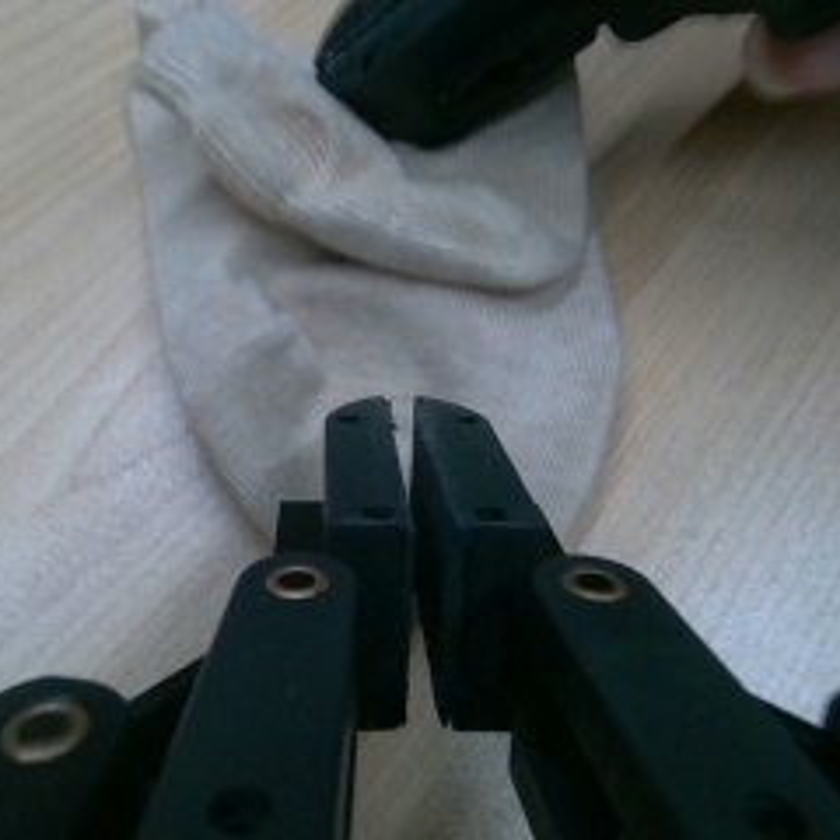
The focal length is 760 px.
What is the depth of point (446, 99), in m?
0.113
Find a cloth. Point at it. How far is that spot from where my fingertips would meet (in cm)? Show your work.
Where the fingertips would meet: pixel (390, 470), depth ≈ 11.4 cm
Cloth: pixel (372, 267), depth ≈ 11.6 cm
Ahead = object depth − fingertip depth = 11.6 − 11.4 = 0.2 cm
Right of the fingertips ≈ -0.2 cm
Down from the fingertips ≈ -3.1 cm
Total distance = √(ahead² + right² + down²) = √(0.2² + (-0.2)² + (-3.1)²) = 3.1 cm
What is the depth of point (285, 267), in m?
0.116
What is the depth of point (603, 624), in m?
0.064
